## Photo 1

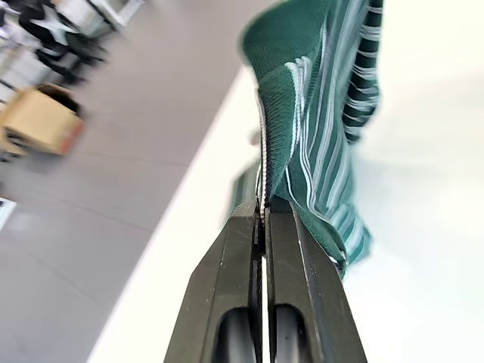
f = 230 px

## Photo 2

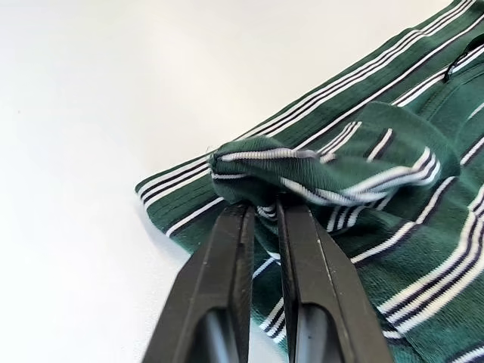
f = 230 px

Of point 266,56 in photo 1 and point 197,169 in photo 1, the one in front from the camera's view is point 266,56 in photo 1.
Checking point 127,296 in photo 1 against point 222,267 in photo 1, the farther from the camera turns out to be point 127,296 in photo 1.
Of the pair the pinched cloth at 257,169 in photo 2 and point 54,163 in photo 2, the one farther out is point 54,163 in photo 2.
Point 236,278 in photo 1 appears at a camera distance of 0.059 meters.
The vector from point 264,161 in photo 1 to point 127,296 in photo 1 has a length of 0.491 meters.
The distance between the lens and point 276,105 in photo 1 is 0.087 meters.
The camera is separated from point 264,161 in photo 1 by 0.086 meters.
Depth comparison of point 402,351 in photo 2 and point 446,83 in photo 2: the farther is point 446,83 in photo 2.
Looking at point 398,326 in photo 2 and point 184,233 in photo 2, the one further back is point 184,233 in photo 2.
